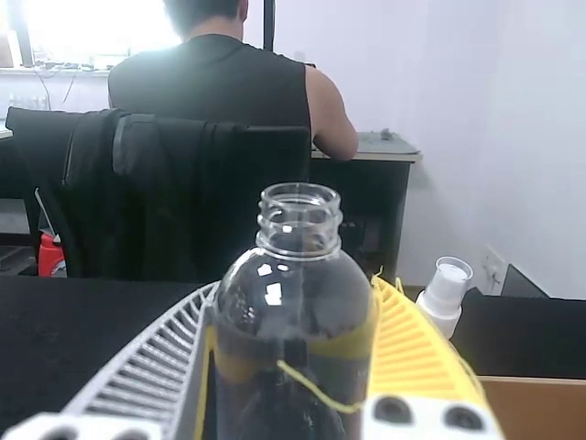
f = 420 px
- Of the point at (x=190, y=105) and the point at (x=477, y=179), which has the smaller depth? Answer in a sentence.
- From the camera's viewpoint, the closer of the point at (x=190, y=105) and the point at (x=477, y=179) is the point at (x=190, y=105).
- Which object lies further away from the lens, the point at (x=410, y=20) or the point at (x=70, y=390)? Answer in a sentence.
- Ranking the point at (x=410, y=20) and the point at (x=70, y=390) by depth, the farther comes out as the point at (x=410, y=20).
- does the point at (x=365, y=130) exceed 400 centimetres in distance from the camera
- No.
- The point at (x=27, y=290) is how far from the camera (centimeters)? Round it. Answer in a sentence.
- The z-distance from the camera to the point at (x=27, y=290) is 46 centimetres.
